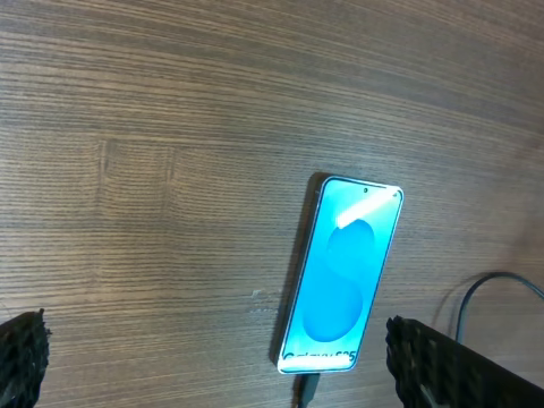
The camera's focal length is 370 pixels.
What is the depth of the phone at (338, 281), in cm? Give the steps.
True span ≈ 14.5 cm
Edges: (317, 372), (362, 181)
Span in the image = sqrt((362 - 317)^2 + (372 - 181)^2) = 196 px
Depth = focal length * true span / span in the image = 370 * 14.5 / 196 = 27.4 cm
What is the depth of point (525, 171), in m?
0.32
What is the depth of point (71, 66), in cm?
18.1
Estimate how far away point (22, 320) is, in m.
0.09
